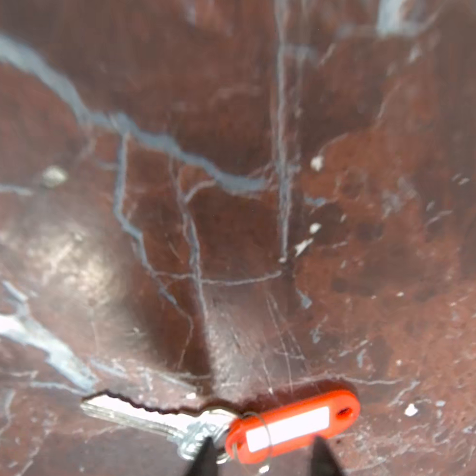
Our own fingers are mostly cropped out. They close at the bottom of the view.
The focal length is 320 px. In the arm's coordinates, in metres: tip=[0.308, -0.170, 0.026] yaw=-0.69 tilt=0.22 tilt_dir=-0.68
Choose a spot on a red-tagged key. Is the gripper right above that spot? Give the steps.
Red-tagged key: at (294, 426)
Going straight down, the gripper lands at: (249, 409)
Offset right in the image ≈ 0.016 m
Offset up in the image ≈ -0.010 m
Image right, in the arm's axes = (cos(yaw), sin(yaw)) = (cos(-0.69), sin(-0.69)) = (0.771, -0.637)
Image up, in the arm's axes = (-sin(yaw), cos(yaw)) = (0.637, 0.771)
Move = offset right · image right + offset up · image up = 0.016 · (0.771, -0.637) + (-0.010) · (0.637, 0.771) = (0.006, -0.018) m
Target = tip + move = (0.308, -0.170) + (0.006, -0.018) = (0.314, -0.188) m
Length of the move = √(0.006² + (-0.018)²) = 0.019 m
Lined up (within 0.02 m)? 0.019 < 0.02, so yes
